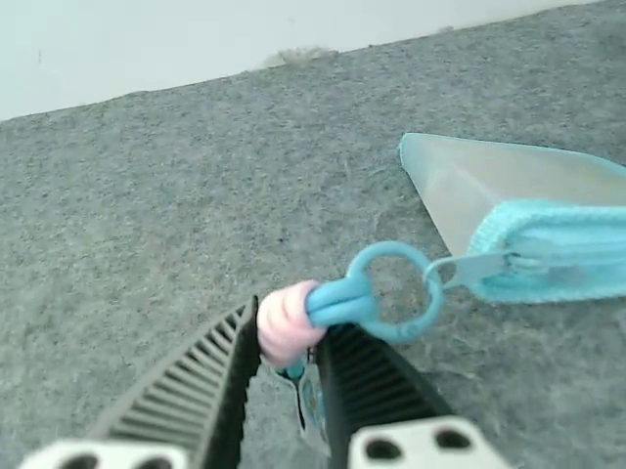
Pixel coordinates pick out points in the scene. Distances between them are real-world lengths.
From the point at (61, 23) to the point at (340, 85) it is 249 mm.
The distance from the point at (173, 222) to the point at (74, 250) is 67 mm.
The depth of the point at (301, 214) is 287 mm.
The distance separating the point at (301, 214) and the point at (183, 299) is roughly 90 mm.
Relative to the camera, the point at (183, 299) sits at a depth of 257 mm.
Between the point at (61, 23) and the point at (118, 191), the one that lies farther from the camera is the point at (61, 23).
